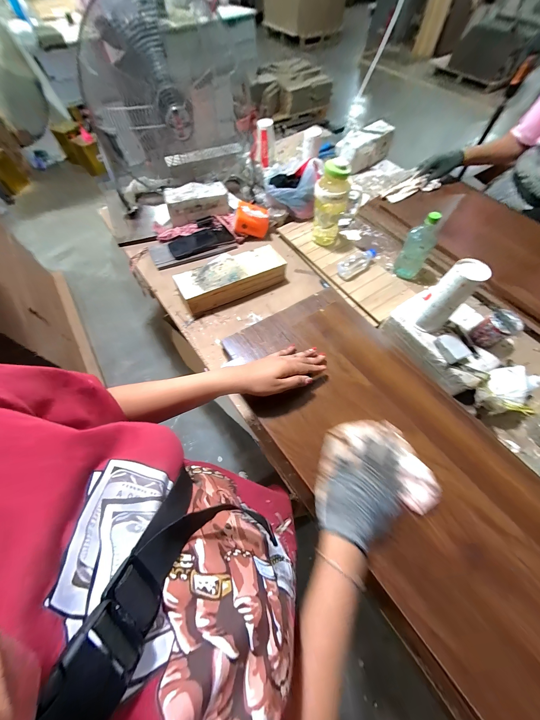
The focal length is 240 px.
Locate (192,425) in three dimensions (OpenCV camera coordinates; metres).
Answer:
(-0.448, 0.380, 1.416)

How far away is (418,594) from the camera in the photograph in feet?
1.068

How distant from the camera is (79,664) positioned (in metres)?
0.113

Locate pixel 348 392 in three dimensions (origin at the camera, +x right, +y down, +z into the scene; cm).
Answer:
(15.0, 6.2, 46.6)

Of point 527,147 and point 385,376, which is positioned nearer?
point 385,376

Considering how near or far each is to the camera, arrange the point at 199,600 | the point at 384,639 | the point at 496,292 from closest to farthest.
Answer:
the point at 199,600 < the point at 496,292 < the point at 384,639

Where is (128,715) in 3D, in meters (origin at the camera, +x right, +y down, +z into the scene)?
(-0.070, 0.177, 0.121)

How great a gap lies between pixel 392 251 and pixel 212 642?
1117mm

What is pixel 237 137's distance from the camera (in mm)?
1036

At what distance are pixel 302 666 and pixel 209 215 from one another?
1.187 metres

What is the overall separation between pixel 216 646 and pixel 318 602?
173 millimetres

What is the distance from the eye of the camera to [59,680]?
0.106 metres

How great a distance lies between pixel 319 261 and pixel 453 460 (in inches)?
28.50

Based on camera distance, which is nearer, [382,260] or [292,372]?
[292,372]

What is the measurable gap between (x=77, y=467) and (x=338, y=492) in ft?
1.009

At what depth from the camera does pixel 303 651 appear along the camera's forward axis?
25.7cm

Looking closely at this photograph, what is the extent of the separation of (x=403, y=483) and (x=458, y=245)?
3.783 feet

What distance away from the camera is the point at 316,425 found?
43.8cm

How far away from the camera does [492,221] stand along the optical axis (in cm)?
94.8

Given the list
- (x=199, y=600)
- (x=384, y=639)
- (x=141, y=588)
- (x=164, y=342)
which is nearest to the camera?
(x=141, y=588)

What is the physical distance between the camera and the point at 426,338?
631 mm

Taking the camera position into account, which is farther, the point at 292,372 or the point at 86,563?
the point at 292,372

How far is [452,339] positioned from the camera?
60.2 centimetres
